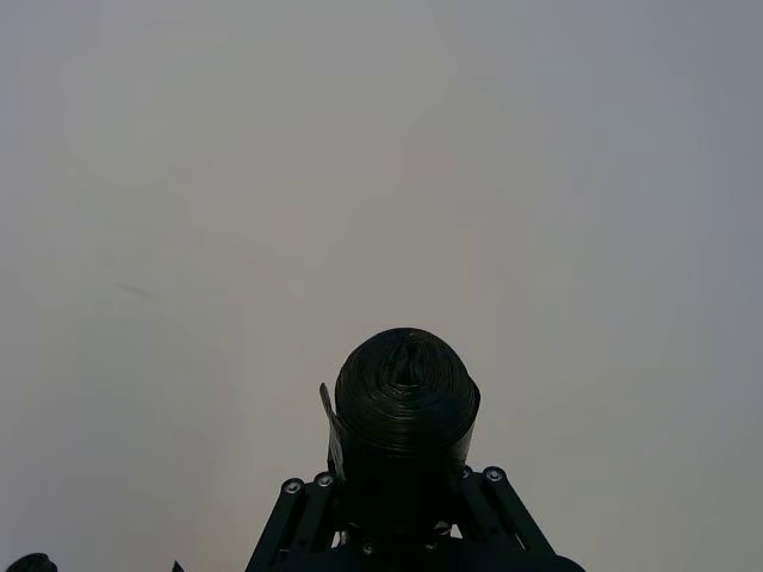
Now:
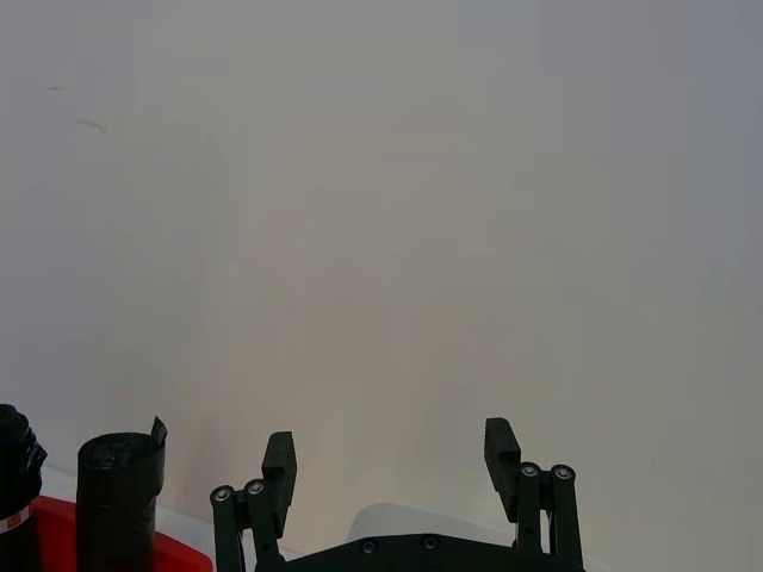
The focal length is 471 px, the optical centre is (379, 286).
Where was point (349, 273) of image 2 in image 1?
hidden
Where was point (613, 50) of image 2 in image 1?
[559, 240]
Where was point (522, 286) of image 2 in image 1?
[506, 431]
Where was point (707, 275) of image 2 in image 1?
[664, 420]
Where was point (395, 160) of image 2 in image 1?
[390, 323]
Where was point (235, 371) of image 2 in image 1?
[247, 513]
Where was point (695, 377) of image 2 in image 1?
[672, 515]
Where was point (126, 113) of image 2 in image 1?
[167, 284]
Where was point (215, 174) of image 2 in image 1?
[238, 334]
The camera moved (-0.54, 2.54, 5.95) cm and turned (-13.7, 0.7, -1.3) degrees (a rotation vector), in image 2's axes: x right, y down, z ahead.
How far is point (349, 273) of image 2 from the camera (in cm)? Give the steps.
In image 1: hidden, so can't triangulate
Depth by eye ≈ 35.3 cm
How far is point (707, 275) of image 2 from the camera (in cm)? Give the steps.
In image 1: (664, 420)
Lens distortion: small
Without the rotation = (664, 420) rotated by (13.7, -0.7, 1.3) degrees = (644, 309)
Disparity in x = 644 − 707 = -63 px
Pixels from centre = 644 − 379 = 265 px
Depth = (focal length × move right − pixels from centre × move ahead) ÷ disparity = (471 × (-0.54) − 265 × 5.95) ÷ (-63) = (-254.34 − 1576.75) ÷ (-63) = -1831.09 ÷ (-63) = 29.1 cm
